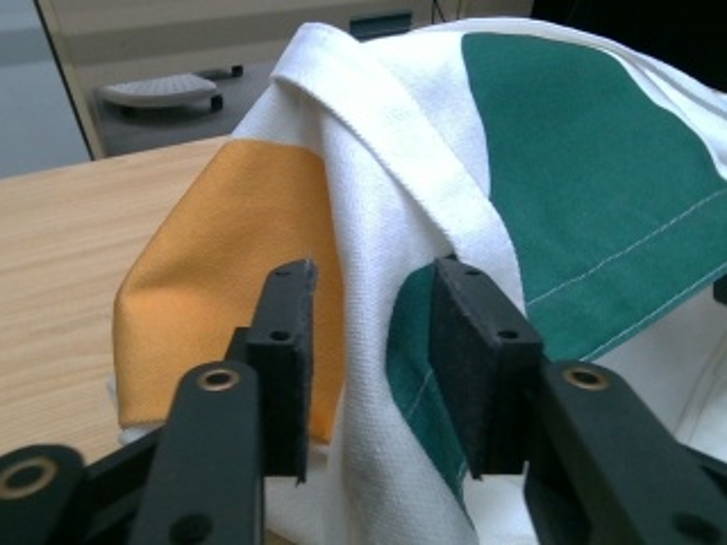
What's the distance to point [169, 73] from the camera position? -> ~132.7 centimeters
How far back from the lens is point [525, 178]? -> ~18.6 centimeters
Identify whichever of point [725, 346] and point [673, 271] lies farther from the camera. -> Point [725, 346]
Checking: how far is point [301, 175] from my camera right now? -> ~16.7 centimeters
I wonder if point [289, 225] is further away from the camera than point [589, 157]. -> No
For the log: distance between point [673, 271] and point [289, 225]? -> ~13.5 centimeters
